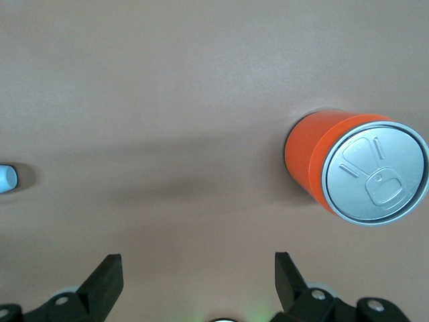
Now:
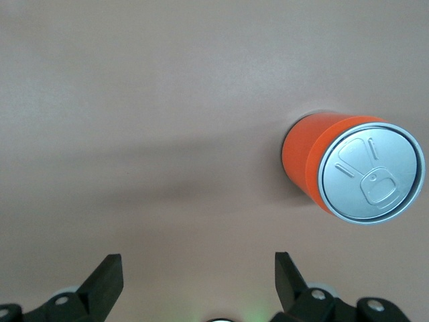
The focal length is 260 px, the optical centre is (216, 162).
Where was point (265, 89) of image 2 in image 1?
[267, 87]
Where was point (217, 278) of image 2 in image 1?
[219, 277]
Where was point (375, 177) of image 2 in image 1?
[380, 177]
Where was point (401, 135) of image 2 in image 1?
[407, 134]
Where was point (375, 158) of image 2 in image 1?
[381, 158]
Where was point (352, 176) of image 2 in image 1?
[357, 177]
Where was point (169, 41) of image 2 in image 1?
[169, 38]
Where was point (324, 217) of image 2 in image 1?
[328, 216]
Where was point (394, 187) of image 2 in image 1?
[400, 187]
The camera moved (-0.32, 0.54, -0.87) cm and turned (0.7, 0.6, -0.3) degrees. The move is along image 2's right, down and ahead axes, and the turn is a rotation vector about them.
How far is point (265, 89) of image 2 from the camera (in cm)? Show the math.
Match in image 1: (267, 87)
Lens distortion: small
With the camera's turn undone = (267, 87) rotated by (-0.7, -0.6, 0.3) degrees = (264, 91)
Parallax in y = 91 - 89 = 2 px, too small to triangulate
Depth by eye ≈ 56.8 cm
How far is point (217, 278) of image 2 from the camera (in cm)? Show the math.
Match in image 1: (219, 277)
Lens distortion: small
With the camera's turn undone = (219, 277) rotated by (-0.7, -0.6, 0.3) degrees = (216, 281)
Parallax in y = 281 - 278 = 3 px, too small to triangulate
Depth by eye ≈ 67.3 cm
